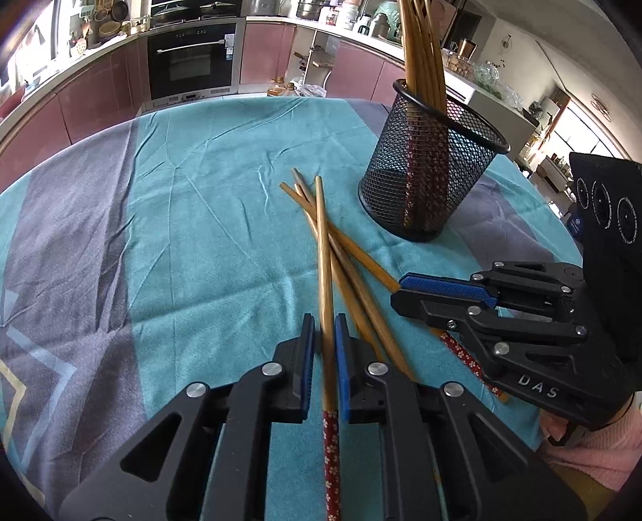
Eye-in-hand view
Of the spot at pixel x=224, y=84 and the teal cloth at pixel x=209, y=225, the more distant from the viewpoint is the spot at pixel x=224, y=84.
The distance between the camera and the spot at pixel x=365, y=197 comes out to 7 inches.
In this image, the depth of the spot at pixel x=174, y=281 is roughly 5 inches.
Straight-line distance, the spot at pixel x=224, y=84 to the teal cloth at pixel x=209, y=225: 93 inches.
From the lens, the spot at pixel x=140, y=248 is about 5 inches away.
